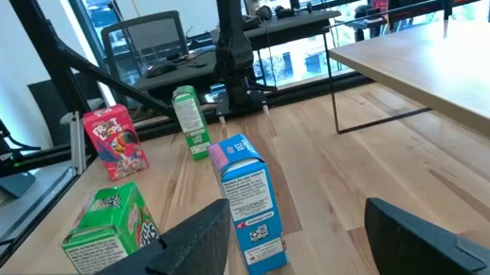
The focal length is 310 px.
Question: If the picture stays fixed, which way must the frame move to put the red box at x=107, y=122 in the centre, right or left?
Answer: left

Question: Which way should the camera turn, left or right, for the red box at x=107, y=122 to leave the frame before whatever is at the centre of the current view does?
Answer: right

